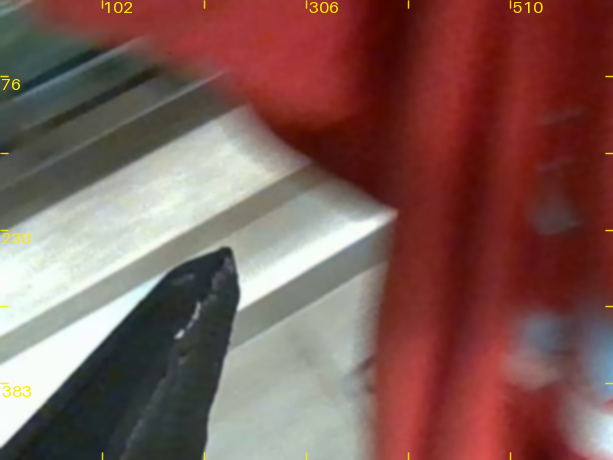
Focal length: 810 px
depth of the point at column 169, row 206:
75.8 cm
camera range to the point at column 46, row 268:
74.6 cm
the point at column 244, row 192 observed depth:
75.5 cm
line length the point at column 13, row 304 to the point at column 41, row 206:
9.0 cm
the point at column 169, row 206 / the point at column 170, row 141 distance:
6.6 cm
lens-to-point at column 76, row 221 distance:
76.3 cm
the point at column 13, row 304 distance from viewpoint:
73.5 cm
